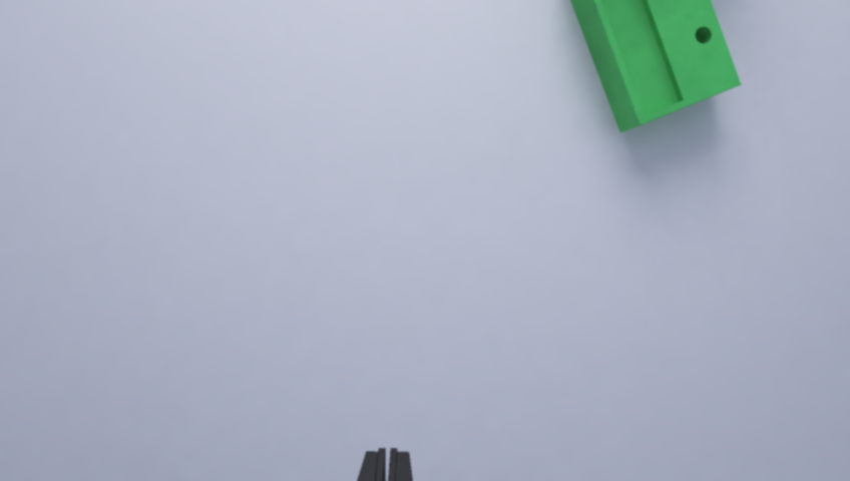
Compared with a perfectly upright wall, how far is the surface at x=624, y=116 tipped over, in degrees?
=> 0°.
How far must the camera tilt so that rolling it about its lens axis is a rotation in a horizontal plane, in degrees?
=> 4°.
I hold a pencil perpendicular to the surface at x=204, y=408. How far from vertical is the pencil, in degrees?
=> 0°.
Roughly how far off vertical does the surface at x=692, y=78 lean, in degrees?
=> 90°.
